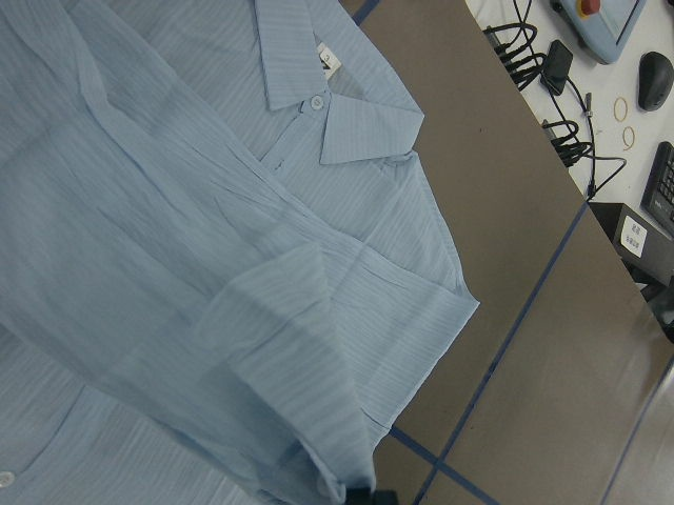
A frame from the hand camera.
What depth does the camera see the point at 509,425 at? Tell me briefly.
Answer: About 62.7 centimeters.
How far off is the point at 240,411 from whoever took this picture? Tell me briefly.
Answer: Maybe 22.2 centimeters.
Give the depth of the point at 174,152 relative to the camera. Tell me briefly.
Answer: 36.6 centimeters or so.
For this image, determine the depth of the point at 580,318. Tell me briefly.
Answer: 69.3 centimeters.
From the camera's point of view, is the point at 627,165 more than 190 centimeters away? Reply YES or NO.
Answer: NO
